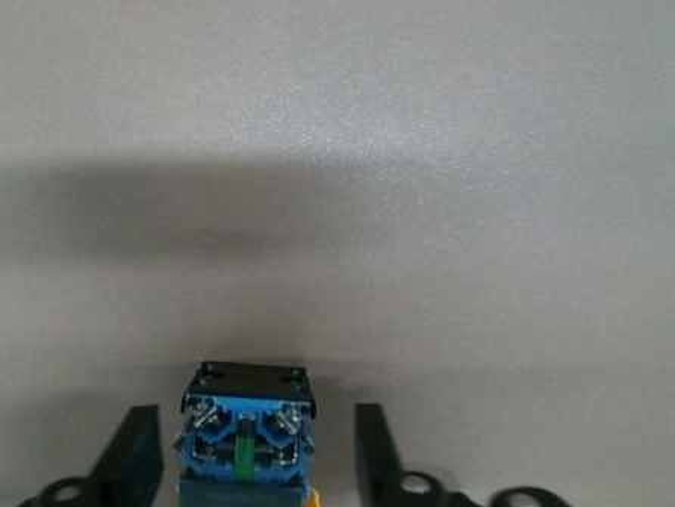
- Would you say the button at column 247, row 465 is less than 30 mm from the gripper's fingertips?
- Yep.
